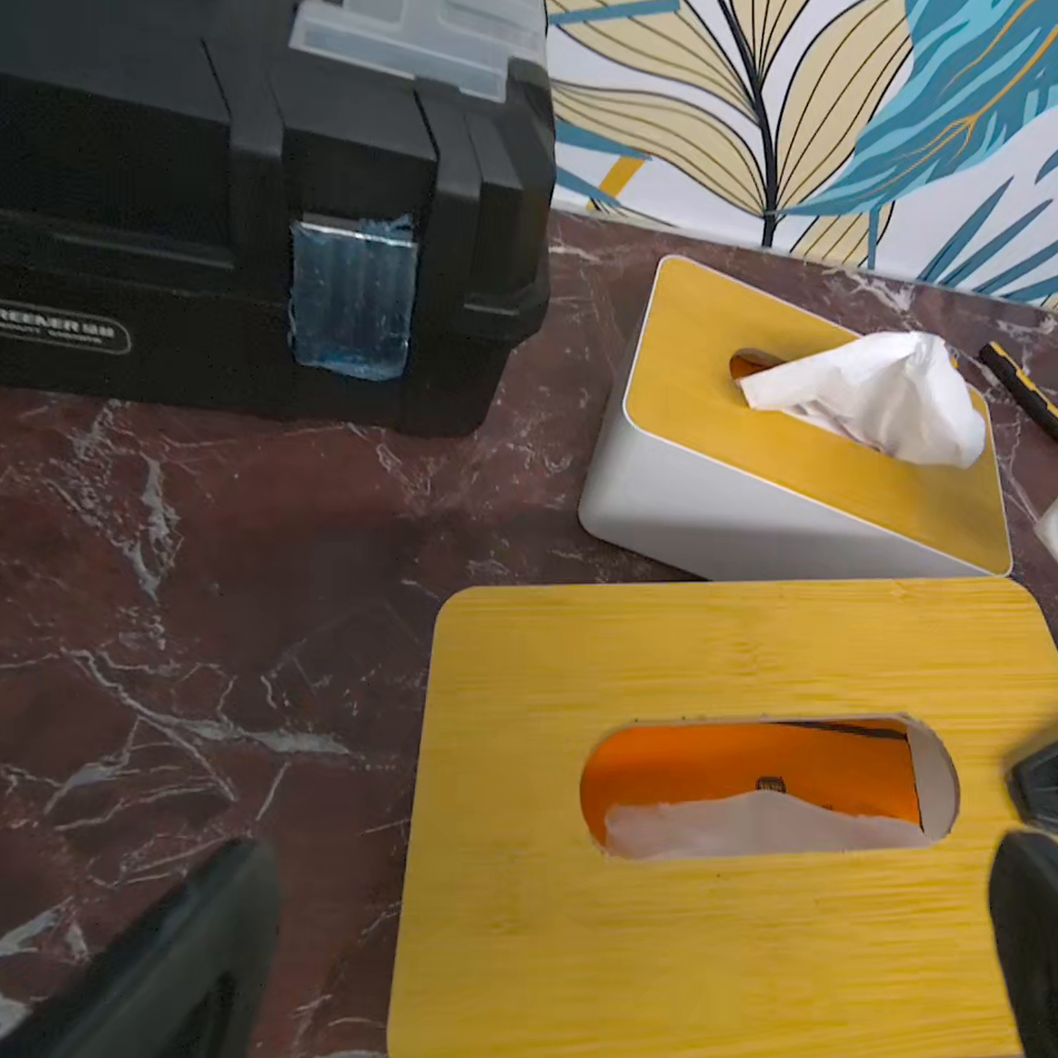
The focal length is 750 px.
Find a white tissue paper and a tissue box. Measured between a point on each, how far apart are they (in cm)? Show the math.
White tissue paper: pixel (882, 387), depth ≈ 35.8 cm
Tissue box: pixel (727, 489), depth ≈ 35.7 cm
Difference across the image ≈ 8.7 cm
Depth difference = 35.8 − 35.7 = 0.1 cm
Total distance = √(difference across the image² + depth difference²) = √(8.7² + 0.1²) = 8.7 cm
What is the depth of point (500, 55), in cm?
31.0
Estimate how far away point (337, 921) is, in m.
0.28
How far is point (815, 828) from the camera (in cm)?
25.4
